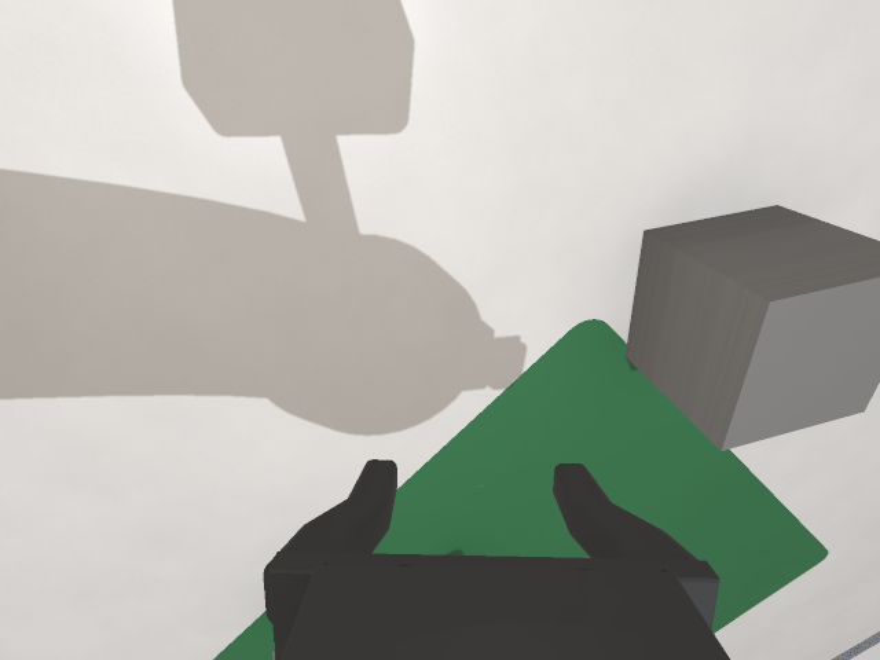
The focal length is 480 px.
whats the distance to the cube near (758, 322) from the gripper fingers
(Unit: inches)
3.7 inches
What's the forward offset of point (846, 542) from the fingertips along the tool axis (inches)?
8.2 inches
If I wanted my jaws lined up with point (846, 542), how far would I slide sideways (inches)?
Right: 12.3 inches
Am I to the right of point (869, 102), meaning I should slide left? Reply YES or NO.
NO
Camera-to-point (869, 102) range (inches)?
7.0 inches
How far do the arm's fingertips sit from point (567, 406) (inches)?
3.6 inches
